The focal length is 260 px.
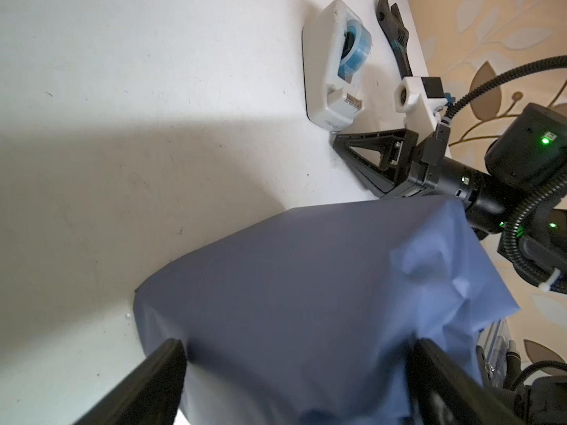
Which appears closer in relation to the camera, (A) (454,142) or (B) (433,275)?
(B) (433,275)

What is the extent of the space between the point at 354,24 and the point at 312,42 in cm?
4.5

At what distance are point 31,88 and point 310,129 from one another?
0.681 ft

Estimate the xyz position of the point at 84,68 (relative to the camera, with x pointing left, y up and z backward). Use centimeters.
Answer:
(11.7, 7.9, -15.8)

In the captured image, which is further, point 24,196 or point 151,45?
point 151,45

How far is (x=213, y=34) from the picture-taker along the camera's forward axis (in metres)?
0.215

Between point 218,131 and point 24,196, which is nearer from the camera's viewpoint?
point 24,196

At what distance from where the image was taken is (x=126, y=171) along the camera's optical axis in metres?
0.164

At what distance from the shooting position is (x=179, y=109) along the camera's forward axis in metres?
0.188

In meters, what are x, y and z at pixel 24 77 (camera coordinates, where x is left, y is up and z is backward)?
(0.134, 0.066, -0.142)

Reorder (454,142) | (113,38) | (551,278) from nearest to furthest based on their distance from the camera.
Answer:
(113,38) < (551,278) < (454,142)

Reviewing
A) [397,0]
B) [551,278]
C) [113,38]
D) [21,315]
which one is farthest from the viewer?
[397,0]

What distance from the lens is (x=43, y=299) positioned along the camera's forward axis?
0.445 ft

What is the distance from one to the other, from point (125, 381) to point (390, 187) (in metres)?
0.251

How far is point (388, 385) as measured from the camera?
0.237ft

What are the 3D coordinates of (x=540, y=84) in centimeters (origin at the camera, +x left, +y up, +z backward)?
(-49.8, 23.2, -46.2)

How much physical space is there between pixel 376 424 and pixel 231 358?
0.145ft

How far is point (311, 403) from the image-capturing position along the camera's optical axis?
6.4 centimetres

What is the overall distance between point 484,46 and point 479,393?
0.687 meters

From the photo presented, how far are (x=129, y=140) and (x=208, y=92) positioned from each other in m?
0.070

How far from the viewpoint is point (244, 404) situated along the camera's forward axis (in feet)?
0.260

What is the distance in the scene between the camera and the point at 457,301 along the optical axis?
97 mm

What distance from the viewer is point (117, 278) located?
0.154 metres
